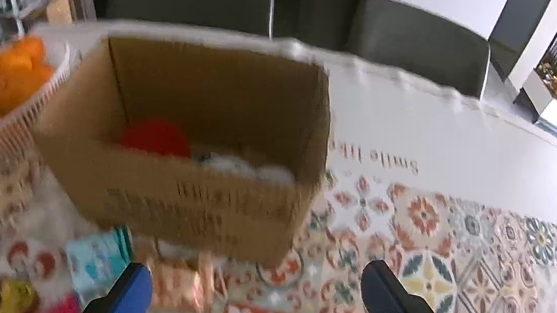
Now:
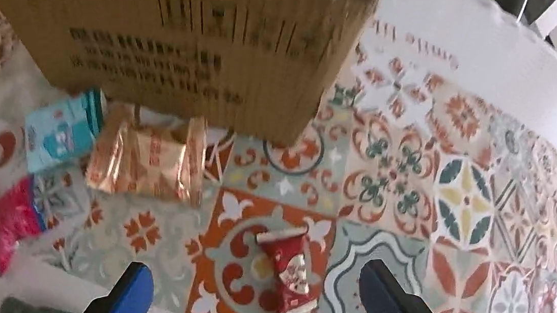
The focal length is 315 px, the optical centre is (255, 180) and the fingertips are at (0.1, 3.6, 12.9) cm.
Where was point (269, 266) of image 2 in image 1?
out of view
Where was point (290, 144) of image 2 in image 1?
[277, 265]
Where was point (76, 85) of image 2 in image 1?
[105, 220]
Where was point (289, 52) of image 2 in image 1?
[267, 216]
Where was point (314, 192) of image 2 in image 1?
[297, 299]
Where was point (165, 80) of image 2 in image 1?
[181, 227]
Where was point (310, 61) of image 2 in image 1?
[282, 221]
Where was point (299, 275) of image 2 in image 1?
out of view
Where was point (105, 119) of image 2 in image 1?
[133, 251]
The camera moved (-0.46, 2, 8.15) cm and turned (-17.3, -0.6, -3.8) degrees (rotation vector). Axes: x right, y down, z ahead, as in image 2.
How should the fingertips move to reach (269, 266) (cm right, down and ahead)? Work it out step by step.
In image 1: out of view, so can't triangulate
Estimated depth: about 22.3 cm
Right of the camera: about 1.0 cm
Down from the camera: about 6.3 cm
From the fingertips = (right, down, depth) - fingertips = (1.0, 6.3, 22.3) - (0.1, 3.6, 12.9) = (0.9, 2.7, 9.4) cm
Between the fingers? no
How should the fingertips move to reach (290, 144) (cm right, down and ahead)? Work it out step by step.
In image 1: (277, 265)
Lens distortion: too large to triangulate
Estimated depth: about 24.0 cm
Right of the camera = (x - centre x) * depth / focal length = (290 - 255) * 24.0 / 315 = 2.7 cm
Down from the camera = (y - centre y) * depth / focal length = (144 - 180) * 24.0 / 315 = -2.7 cm
From the fingertips = (right, down, depth) - fingertips = (2.7, -2.7, 24.0) - (0.1, 3.6, 12.9) = (2.6, -6.3, 11.1) cm
Between the fingers? no
